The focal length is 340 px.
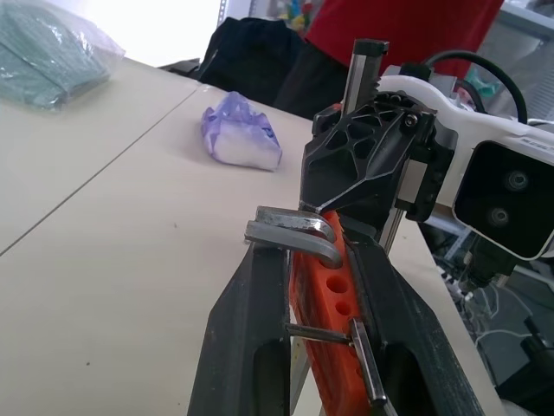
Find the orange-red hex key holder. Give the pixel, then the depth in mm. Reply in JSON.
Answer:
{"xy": [323, 300], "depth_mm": 69}

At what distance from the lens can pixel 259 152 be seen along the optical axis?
0.424m

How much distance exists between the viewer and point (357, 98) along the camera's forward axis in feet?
0.445

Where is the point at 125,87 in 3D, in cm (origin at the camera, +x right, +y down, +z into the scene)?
(-23.7, -19.2, 52.8)

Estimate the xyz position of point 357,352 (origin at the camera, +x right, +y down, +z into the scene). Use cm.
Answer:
(1.4, 2.5, 6.1)

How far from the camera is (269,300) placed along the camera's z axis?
63 mm

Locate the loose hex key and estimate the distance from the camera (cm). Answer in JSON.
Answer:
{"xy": [294, 234], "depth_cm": 7.5}

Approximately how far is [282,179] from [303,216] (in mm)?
363

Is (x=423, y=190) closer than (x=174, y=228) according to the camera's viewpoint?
Yes

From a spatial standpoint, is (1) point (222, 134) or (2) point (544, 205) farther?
(1) point (222, 134)

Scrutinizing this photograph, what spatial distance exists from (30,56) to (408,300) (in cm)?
50.5

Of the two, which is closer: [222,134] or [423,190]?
[423,190]

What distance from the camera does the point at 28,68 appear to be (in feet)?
1.296

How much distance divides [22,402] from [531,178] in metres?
0.249

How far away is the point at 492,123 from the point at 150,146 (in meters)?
0.361

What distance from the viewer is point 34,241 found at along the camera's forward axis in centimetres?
24.3

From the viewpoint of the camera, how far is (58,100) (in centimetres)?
40.4

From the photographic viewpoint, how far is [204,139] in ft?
1.406

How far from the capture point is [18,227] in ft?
0.816
